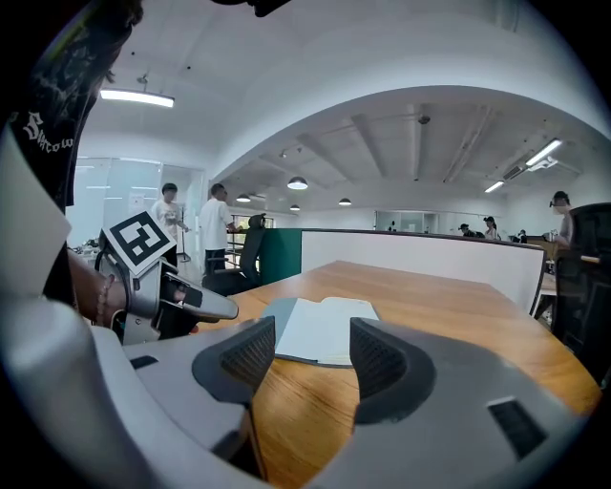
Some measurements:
Depth to point <236, 310>, please. Answer in metres.
Estimated at 0.17 m.

Please estimate how far point <236, 310> lies from point <192, 213>. Answer in metres.
About 3.94 m apart.

Less than 1 m between the lens and point <195, 165>? (Y/N)
N

Roughly how far is point <322, 257> from point <200, 197> in the actual scene? Answer in metres.
About 3.22 m, straight-line.

At what distance from the camera does point <218, 205> appear? Answer in metres.
1.67 m.

